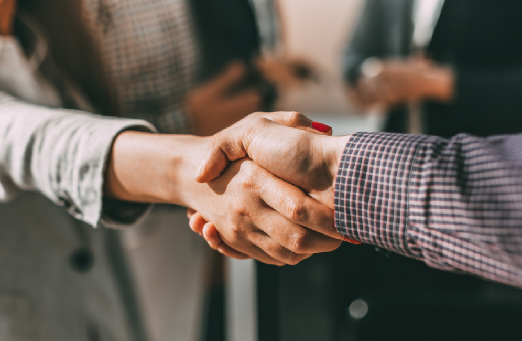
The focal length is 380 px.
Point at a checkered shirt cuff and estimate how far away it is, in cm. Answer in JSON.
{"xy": [376, 188], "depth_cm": 33.7}
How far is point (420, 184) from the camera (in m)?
0.320
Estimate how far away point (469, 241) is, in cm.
30.7
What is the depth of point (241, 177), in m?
0.391
